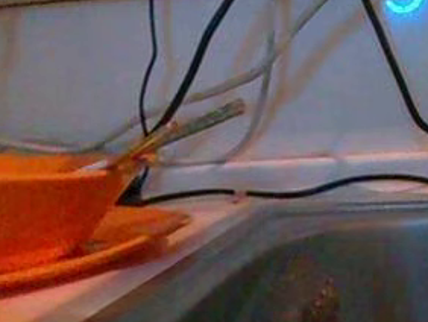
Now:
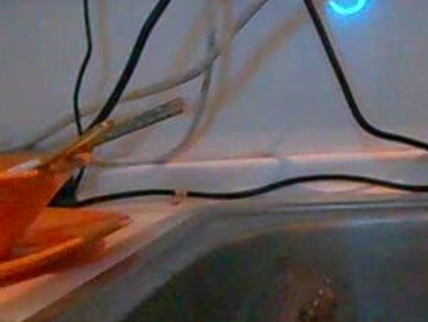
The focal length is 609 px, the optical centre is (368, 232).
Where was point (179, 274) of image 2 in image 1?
[238, 272]
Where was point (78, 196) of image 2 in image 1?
[143, 195]
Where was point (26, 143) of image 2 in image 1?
[95, 144]
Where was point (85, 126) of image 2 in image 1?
[151, 128]
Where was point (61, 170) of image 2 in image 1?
[128, 170]
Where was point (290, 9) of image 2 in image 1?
[348, 9]
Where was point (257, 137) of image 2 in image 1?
[314, 137]
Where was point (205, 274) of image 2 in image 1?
[263, 272]
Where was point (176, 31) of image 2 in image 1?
[237, 33]
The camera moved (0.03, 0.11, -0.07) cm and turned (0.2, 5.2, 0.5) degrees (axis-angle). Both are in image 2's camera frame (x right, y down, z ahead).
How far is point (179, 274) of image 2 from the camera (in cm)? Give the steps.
Match in image 1: (238, 272)
Lens distortion: small
Corrected for the turn = (238, 272) rotated by (-0.2, -5.2, -0.5) degrees = (179, 277)
Parallax in y = 277 − 274 = 3 px, too small to triangulate
Estimated depth ≈ 36.9 cm
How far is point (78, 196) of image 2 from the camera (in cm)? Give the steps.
Match in image 1: (143, 195)
Lens distortion: small
Corrected for the turn = (143, 195) rotated by (-0.2, -5.2, -0.5) degrees = (78, 198)
Parallax in y = 198 − 196 = 2 px, too small to triangulate
Estimated depth ≈ 56.0 cm
